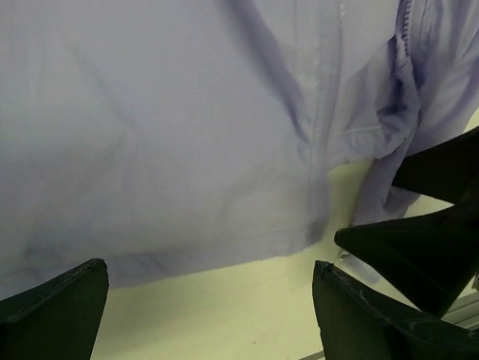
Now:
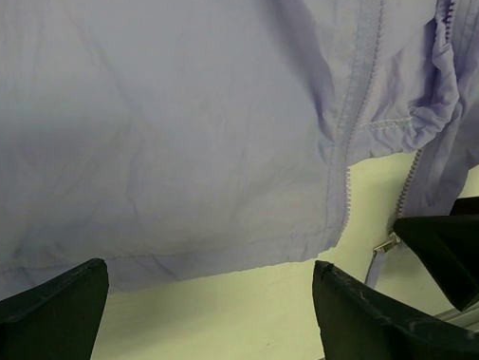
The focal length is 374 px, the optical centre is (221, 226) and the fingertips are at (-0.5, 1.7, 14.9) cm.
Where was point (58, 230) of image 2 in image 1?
[63, 232]
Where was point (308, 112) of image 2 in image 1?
[283, 120]
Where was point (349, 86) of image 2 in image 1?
[319, 96]
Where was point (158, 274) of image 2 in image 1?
[156, 271]
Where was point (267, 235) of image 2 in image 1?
[254, 232]
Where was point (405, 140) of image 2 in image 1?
[377, 146]
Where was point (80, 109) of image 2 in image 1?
[79, 124]
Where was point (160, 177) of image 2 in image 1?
[153, 181]
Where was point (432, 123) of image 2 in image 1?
[399, 129]
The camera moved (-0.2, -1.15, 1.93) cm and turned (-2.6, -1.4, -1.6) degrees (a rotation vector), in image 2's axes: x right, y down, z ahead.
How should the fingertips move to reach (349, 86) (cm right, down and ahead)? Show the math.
Match in image 1: (319, 96)
Lens distortion: small, but the shift is too small to rely on once the turn is undone
Depth by eye ≈ 22.2 cm
Right of the camera = (x − centre x) × depth / focal length = (349 − 221) × 22.2 / 374 = 7.6 cm
Down from the camera = (y − centre y) × depth / focal length = (86 − 226) × 22.2 / 374 = -8.3 cm
Offset = (right, down, depth) − fingertips = (7.6, -8.3, 22.2) − (-0.5, 1.7, 14.9) = (8.1, -10.0, 7.3) cm
Between the fingers? no
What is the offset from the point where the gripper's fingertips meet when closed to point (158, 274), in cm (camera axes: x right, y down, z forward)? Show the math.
Match in image 1: (156, 271)
Lens distortion: small
With the camera's turn undone = (156, 271) rotated by (2.6, 1.4, 1.6) degrees = (165, 252)
Shift in y = 252 − 274 = -22 px
Pixels from centre = 252 − 226 = 26 px
Depth = (focal length × move down − pixels from centre × move ahead) / shift = (374 × (-1.15) − 26 × 1.93) / (-22) = (-430.1 − 50.18) / (-22) = -480.28 / (-22) = 21.8 cm
Right of the camera = (x − centre x) × depth / focal length = (158 − 221) × 21.8 / 374 = -3.7 cm
Down from the camera = (y − centre y) × depth / focal length = (274 − 226) × 21.8 / 374 = 2.8 cm
Offset = (right, down, depth) − fingertips = (-3.7, 2.8, 21.8) − (-0.5, 1.7, 14.9) = (-3.2, 1.1, 6.9) cm
Between the fingers? no
